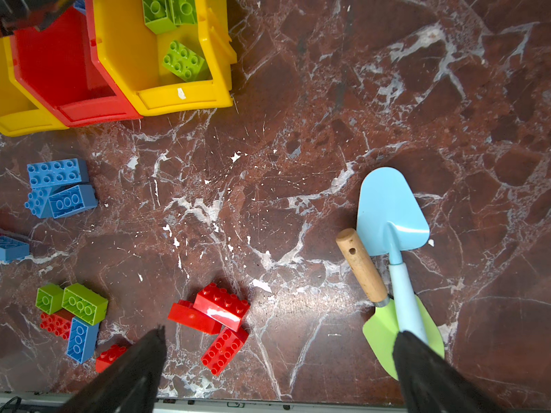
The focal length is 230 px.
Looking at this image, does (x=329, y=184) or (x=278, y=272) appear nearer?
(x=329, y=184)

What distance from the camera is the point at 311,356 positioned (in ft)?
0.969

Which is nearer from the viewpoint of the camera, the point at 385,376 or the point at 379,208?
the point at 379,208

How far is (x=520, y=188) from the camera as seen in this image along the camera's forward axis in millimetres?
228

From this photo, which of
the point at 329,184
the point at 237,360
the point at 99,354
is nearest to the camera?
the point at 329,184

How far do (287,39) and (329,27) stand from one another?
0.048m

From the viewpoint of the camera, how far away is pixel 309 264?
28.6 centimetres

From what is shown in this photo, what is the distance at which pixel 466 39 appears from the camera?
0.746ft

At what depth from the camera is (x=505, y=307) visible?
23.9cm

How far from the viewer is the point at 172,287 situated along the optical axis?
0.338 meters

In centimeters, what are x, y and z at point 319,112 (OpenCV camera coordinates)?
(5.0, -10.0, 26.7)

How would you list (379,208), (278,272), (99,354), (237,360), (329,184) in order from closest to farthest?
(379,208)
(329,184)
(278,272)
(237,360)
(99,354)

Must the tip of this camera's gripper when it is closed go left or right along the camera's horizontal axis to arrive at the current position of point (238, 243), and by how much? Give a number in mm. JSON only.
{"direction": "left", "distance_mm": 48}

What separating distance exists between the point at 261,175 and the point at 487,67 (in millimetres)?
249

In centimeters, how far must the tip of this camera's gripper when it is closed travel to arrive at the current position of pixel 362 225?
19.0

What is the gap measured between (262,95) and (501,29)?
23.9cm

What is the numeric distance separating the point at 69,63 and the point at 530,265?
1.924 ft

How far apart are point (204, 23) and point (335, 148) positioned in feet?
0.560

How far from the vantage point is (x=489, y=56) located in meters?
0.224

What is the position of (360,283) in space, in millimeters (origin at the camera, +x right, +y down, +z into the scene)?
(92, 78, 252)

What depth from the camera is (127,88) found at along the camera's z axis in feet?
0.854

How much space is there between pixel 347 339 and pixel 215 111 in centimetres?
31.1

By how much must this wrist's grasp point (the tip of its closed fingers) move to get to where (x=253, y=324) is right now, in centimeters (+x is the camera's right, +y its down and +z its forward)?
(-2.9, 9.7, 21.7)

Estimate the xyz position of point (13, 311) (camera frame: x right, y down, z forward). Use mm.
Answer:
(-482, 182, 429)

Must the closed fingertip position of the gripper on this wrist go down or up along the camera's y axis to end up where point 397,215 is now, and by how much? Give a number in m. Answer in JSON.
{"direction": "up", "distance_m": 0.041}

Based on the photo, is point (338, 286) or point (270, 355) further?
point (270, 355)

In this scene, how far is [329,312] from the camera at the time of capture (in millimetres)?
285
